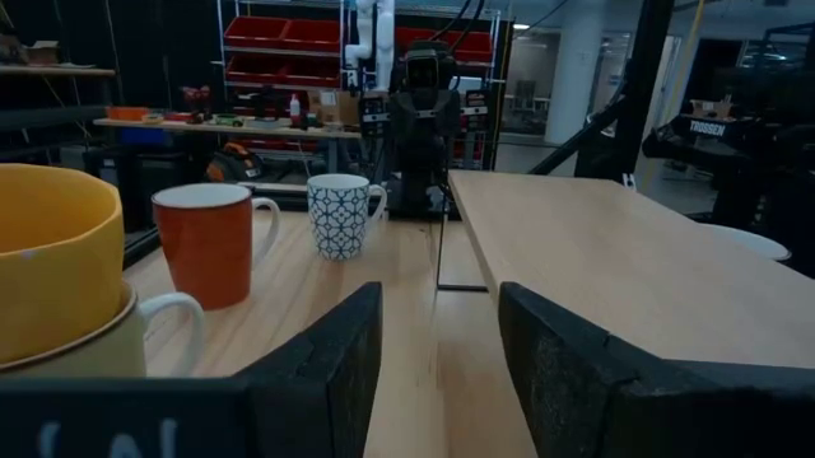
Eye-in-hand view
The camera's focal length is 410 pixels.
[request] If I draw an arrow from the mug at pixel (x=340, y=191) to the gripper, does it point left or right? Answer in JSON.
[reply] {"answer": "right"}
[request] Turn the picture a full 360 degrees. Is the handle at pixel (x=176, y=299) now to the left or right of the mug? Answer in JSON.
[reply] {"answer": "left"}
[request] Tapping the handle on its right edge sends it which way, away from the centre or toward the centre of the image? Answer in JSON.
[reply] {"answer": "away from the centre"}
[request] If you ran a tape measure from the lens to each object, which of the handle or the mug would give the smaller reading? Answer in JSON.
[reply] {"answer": "the handle"}
